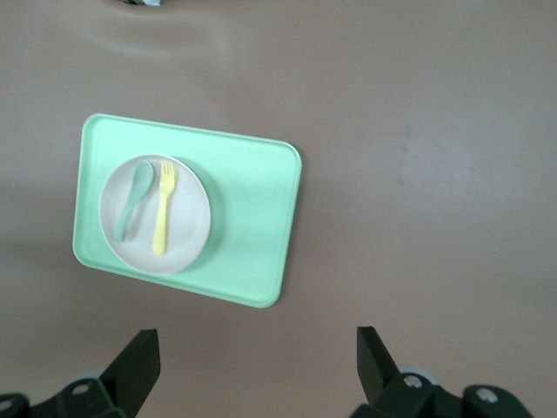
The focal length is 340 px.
> What is the depth value of the spot at (521, 339)? Give it in millimetres. Roughly is fine.
489
> Estimate how far the spot at (340, 369) lies from the spot at (521, 339) in the physical scene. Give it in millimetres. Roughly is fine.
271
> Looking at this photo, what's the depth of the spot at (340, 369)? Give it in millimetres. Roughly is fine.
543
> Can you tell how far the spot at (438, 223) is from the camera? Give it in millimetres. Roughly is fine.
494
> Say how far the spot at (438, 223) is from the spot at (83, 323). Give it in millimetres. Roughly is fine.
644
